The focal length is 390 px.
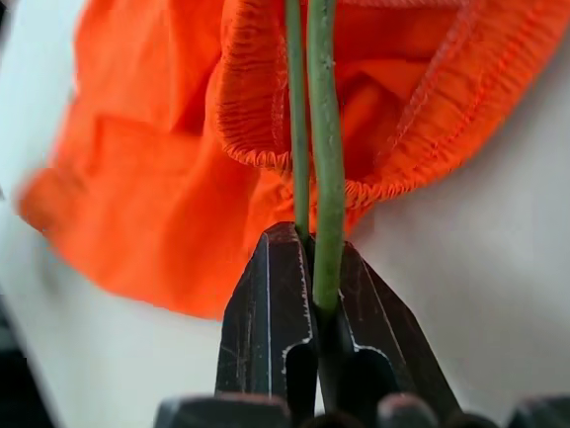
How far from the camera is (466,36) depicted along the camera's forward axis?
0.100 metres

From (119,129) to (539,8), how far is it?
22.0cm

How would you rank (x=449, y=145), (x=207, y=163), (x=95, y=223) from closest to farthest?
(x=449, y=145), (x=207, y=163), (x=95, y=223)

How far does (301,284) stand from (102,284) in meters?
0.179

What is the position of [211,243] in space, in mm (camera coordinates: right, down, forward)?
(-31, 12, 162)

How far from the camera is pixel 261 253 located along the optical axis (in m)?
0.074

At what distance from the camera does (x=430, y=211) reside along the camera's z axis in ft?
0.417

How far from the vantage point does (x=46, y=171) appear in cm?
28.3

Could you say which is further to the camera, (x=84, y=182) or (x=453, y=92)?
(x=84, y=182)

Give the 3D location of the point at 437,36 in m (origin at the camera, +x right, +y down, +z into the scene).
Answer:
(0.043, -0.051, 0.112)

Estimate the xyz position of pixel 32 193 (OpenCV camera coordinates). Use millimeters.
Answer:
(-185, -15, 278)

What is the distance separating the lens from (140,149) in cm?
21.5

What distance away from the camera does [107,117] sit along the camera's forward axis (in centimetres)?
24.9

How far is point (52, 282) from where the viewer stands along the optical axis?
0.296 meters

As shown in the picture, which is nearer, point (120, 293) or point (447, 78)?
point (447, 78)

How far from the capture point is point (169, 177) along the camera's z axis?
0.188 m

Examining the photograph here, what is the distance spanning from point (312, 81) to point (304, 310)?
0.117 feet

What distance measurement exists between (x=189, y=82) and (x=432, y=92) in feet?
0.416

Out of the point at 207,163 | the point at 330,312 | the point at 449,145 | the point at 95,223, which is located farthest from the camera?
the point at 95,223

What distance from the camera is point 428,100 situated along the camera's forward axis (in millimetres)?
104

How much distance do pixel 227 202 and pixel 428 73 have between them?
3.47 inches

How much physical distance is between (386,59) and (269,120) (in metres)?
0.041
